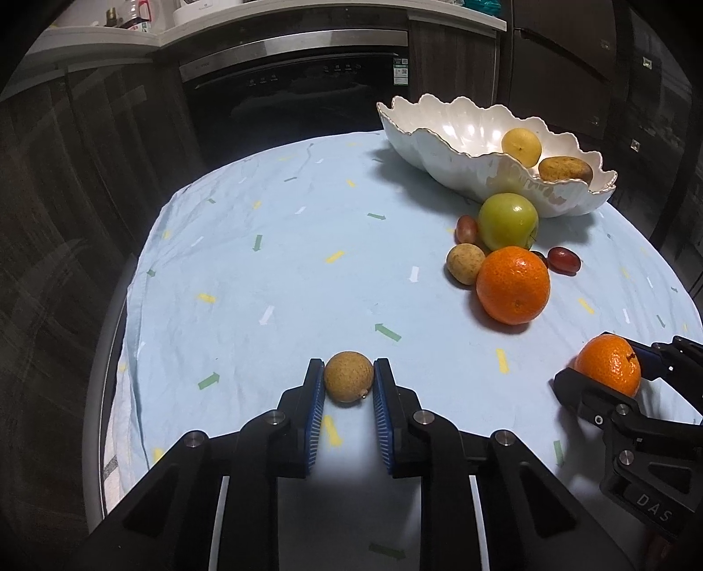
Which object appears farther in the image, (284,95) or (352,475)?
(284,95)

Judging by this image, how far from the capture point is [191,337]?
0.15 m

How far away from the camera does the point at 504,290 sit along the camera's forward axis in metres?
0.12

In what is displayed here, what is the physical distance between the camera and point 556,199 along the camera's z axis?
15.2 centimetres

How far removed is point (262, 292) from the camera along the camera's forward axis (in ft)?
0.55

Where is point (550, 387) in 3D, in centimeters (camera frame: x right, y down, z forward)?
(11.2, 4.9, 11.2)

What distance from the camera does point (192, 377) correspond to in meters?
0.13

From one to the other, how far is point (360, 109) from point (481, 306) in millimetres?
695

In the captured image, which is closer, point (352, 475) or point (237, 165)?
point (352, 475)

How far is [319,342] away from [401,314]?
0.05m

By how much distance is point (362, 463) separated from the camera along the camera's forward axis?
102mm

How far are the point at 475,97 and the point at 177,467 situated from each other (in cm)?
100.4

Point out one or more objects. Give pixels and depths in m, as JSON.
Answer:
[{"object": "small round brown fruit", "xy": [348, 377], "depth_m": 0.107}, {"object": "small tan fruit", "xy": [465, 263], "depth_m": 0.154}]

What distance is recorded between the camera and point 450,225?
20.5 cm

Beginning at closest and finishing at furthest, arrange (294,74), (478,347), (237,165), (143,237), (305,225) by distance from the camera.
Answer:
(478,347), (305,225), (237,165), (143,237), (294,74)

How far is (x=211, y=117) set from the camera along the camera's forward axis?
0.51 metres

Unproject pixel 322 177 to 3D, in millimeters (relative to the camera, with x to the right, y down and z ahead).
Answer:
(-28, -130, 268)

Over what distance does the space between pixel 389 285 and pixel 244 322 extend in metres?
0.09
